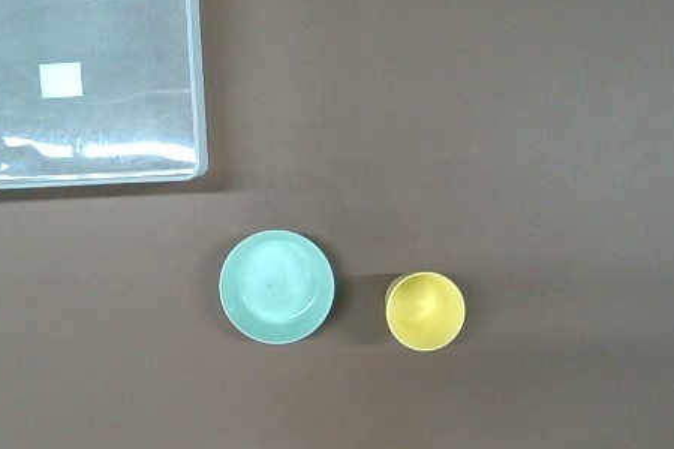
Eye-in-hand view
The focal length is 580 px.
Could a parallel gripper set to 4 cm close around the yellow cup? -> no
What's the z-distance of the yellow cup from the camera? Give it in centimeters. -> 62.4 cm
